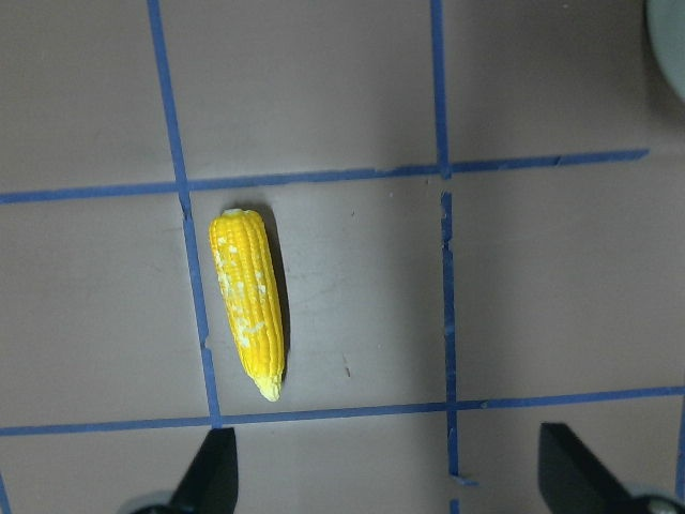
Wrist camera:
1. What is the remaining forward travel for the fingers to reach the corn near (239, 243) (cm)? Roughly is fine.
The corn near (239, 243): 26 cm.
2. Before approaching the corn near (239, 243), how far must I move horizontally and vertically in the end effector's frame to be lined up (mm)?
Go 103 mm to the left and 41 mm up.
